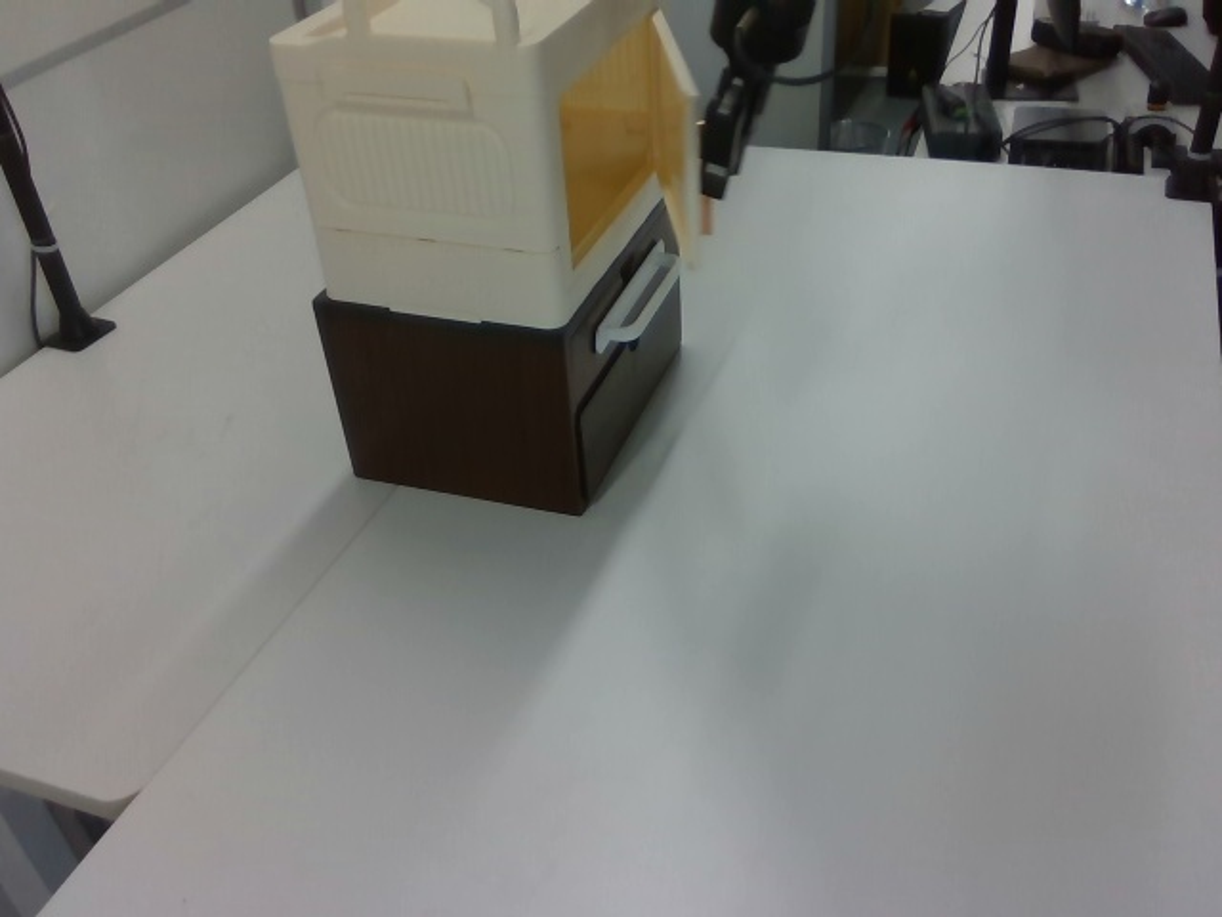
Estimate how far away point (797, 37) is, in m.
0.878
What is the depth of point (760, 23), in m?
0.863
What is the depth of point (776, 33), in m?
0.868
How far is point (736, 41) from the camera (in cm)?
87.9
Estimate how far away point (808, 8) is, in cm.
86.6
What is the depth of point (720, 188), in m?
0.977
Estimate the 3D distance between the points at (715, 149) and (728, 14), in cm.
10.4
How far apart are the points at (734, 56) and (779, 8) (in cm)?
4.9
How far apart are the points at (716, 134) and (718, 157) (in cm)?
2.6
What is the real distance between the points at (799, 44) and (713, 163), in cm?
11.7
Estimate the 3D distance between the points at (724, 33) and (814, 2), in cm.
7.0
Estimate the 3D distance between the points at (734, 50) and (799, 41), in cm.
5.0
